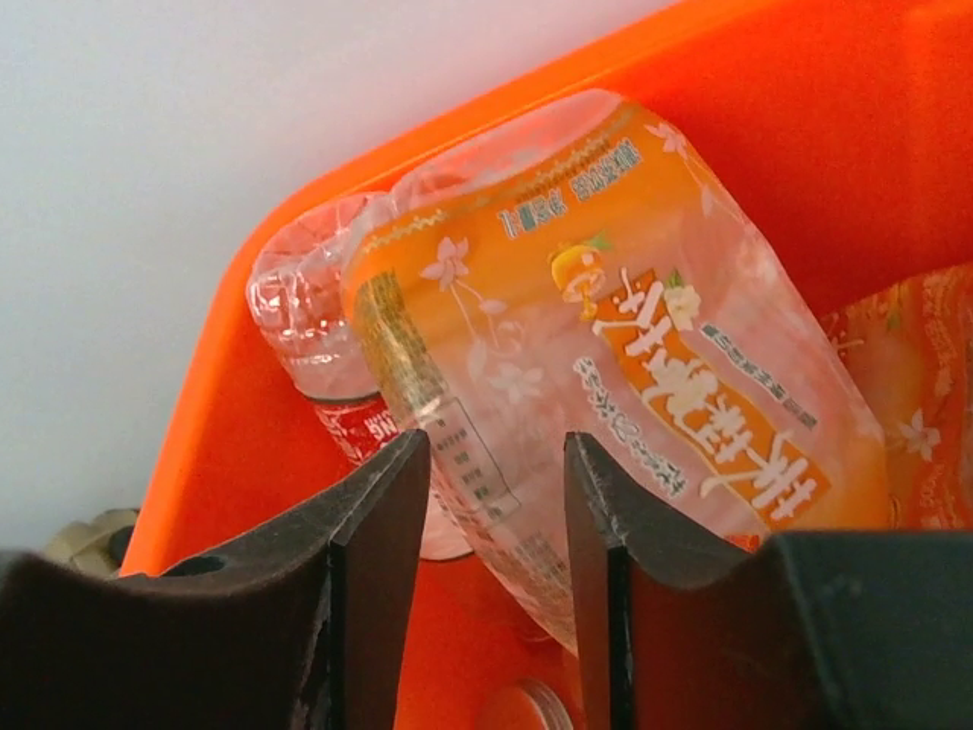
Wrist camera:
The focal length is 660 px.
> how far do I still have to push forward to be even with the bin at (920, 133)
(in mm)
104 mm
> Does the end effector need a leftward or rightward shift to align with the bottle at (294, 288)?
left
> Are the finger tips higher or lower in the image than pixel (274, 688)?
higher
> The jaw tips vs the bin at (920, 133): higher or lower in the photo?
lower
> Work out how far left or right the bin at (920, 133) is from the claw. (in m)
0.129 m right
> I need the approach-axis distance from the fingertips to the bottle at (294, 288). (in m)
0.063 m
